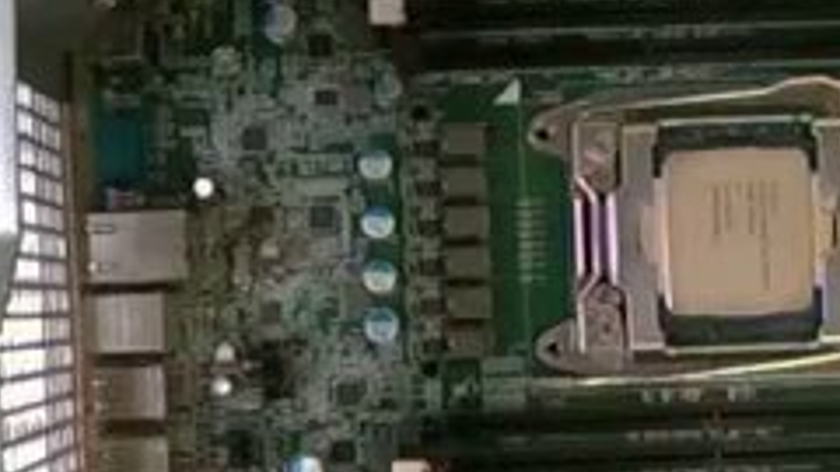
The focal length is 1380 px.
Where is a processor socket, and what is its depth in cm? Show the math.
Pixel: (729, 211)
Edge pixels: (727, 94), (733, 373)
Size in the image = √((733 - 727)² + (373 - 94)²) = 279 px
Real size ≈ 7.2 cm
Distance = focal length × real size / size in the image = 1380 × 7.2 / 279 = 35.6 cm
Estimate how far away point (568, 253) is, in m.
0.356
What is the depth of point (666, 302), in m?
0.352
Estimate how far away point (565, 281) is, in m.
0.356
